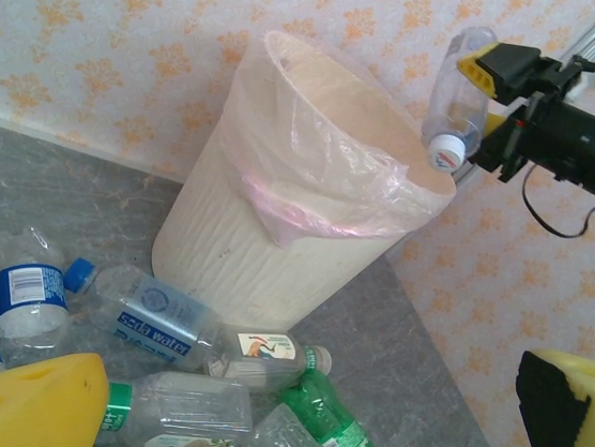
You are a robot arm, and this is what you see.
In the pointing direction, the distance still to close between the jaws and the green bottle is 26.2 cm.
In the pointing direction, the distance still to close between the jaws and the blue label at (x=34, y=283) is 22.1 cm.
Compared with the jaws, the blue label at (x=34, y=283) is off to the left.
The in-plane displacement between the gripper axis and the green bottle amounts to 0.5 cm right and 31.2 cm down.
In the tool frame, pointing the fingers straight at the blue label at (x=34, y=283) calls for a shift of 23.3 cm left and 13.2 cm down.
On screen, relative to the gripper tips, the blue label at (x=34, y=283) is higher.
